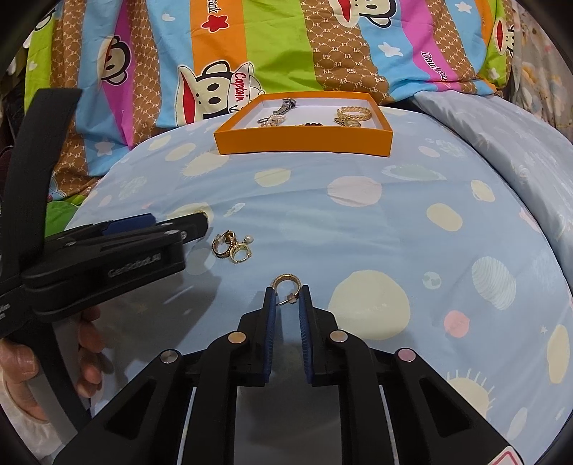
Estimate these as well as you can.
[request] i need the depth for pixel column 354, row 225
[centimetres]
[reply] 15.8 cm
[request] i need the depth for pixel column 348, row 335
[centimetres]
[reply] 7.9 cm
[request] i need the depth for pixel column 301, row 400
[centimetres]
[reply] 8.9 cm
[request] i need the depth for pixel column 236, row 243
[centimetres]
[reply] 15.8 cm
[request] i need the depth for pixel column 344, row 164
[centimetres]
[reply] 21.1 cm
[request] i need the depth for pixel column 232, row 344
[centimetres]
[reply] 7.3 cm
